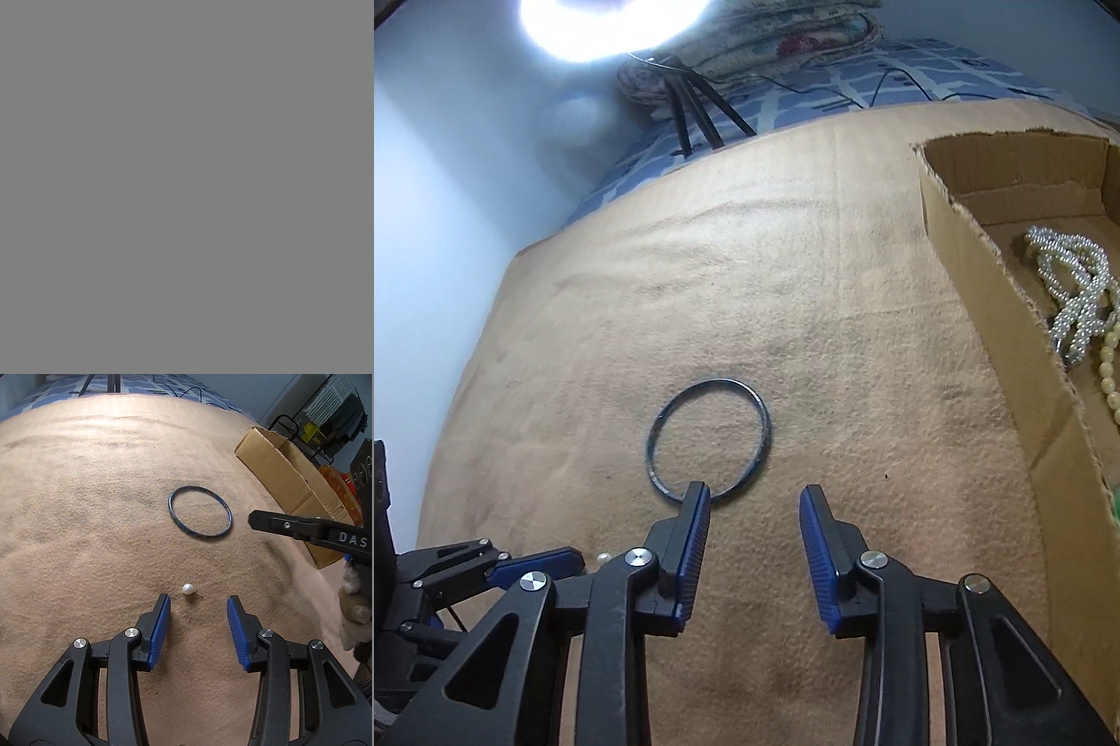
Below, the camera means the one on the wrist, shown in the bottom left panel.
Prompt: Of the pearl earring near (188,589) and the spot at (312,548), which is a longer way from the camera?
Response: The spot at (312,548)

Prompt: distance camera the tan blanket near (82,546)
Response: 12.3 cm

